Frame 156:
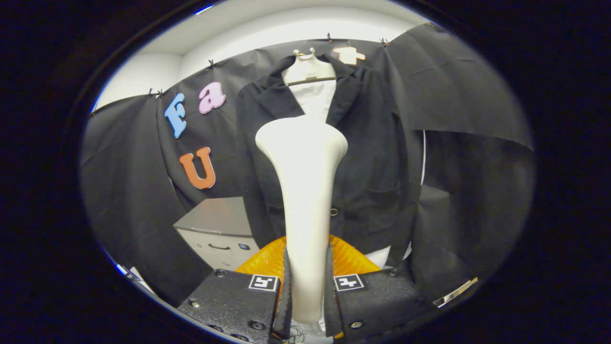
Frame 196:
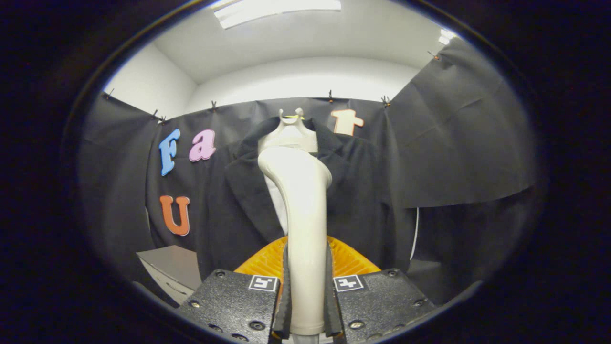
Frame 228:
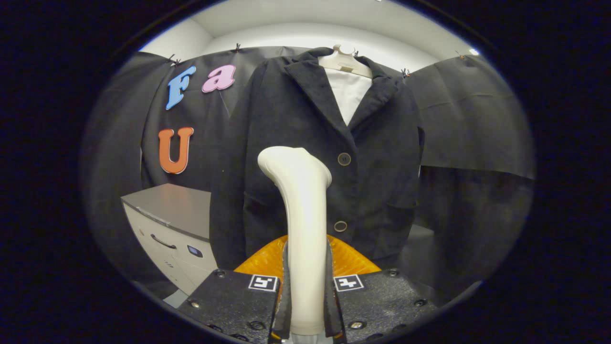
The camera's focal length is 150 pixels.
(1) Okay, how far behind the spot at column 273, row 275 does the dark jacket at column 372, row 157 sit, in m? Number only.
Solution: 0.180
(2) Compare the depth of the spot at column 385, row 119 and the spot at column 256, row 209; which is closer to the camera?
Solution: spot at column 256, row 209
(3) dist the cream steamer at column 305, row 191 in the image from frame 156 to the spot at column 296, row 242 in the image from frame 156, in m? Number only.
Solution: 0.047
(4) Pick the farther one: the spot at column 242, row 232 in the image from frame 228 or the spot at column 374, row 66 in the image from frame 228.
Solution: spot at column 374, row 66 in the image from frame 228
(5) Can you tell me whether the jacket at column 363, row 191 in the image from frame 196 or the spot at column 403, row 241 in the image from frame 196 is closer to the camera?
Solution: jacket at column 363, row 191 in the image from frame 196
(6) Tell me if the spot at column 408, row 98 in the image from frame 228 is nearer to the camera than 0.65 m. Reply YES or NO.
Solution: YES
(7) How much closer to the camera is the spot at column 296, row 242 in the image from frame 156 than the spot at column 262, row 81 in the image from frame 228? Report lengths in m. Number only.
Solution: 0.137
